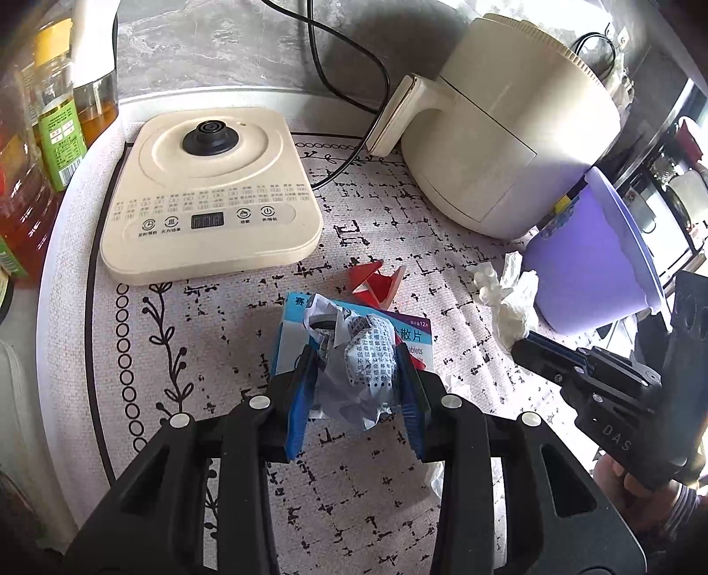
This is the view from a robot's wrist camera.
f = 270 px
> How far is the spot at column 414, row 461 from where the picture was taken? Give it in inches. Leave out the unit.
6.1
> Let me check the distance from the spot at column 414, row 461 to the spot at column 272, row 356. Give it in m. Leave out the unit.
0.121
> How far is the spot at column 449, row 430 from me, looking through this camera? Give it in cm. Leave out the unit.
6.9
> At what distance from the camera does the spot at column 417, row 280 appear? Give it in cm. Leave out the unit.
24.3
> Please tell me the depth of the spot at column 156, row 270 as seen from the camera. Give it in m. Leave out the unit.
0.139
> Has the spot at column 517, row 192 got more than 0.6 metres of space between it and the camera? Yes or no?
No.
